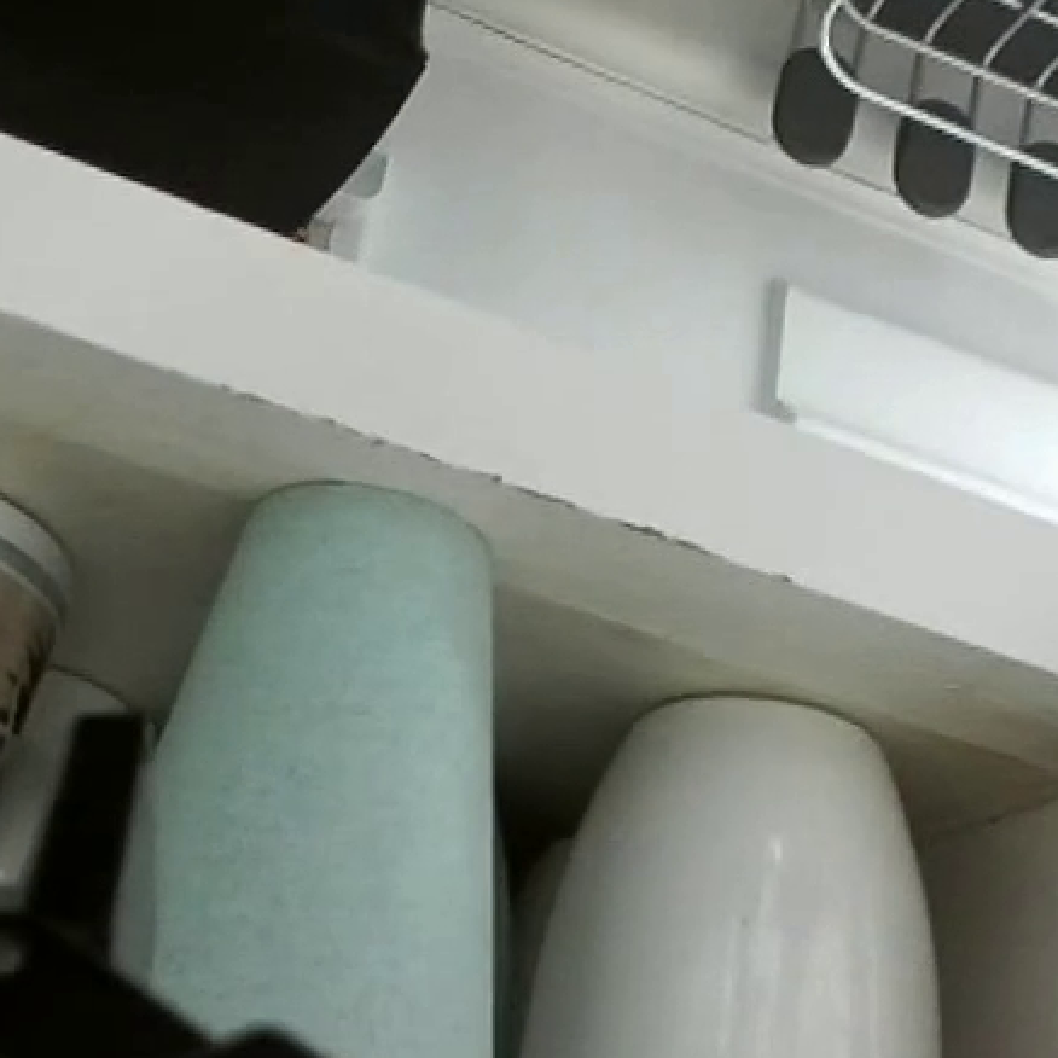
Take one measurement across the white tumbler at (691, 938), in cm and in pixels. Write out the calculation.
True size ≈ 8.7 cm
Opposite edges: (542, 945), (928, 929)
Size in the image = √((928 - 542)² + (945 - 929)²) = 386 px
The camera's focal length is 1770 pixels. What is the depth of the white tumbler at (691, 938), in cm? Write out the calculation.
Depth = focal length × true size / size in the image = 1770 × 8.7 / 386 = 39.9 cm
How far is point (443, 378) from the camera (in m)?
0.35
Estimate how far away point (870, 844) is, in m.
0.40
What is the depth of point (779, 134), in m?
0.79
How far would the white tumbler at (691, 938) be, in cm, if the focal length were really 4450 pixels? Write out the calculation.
Depth = focal length × true size / size in the image = 4450 × 8.7 / 386 = 100.3 cm
